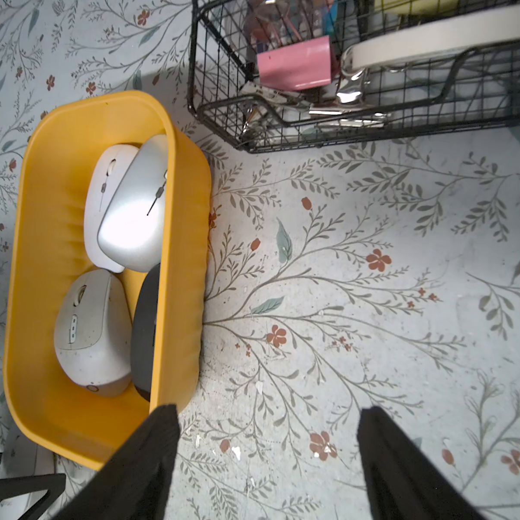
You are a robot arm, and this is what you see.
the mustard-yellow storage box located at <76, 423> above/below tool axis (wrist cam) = 5.8 in down
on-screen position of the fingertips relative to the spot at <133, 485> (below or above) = above
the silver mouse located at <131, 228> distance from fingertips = 7.9 in
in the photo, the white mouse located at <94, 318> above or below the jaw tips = above
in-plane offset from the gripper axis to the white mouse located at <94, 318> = 6.2 in left / 2.9 in down
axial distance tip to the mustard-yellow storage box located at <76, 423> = 3.9 in
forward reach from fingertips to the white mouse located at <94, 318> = 5.6 in
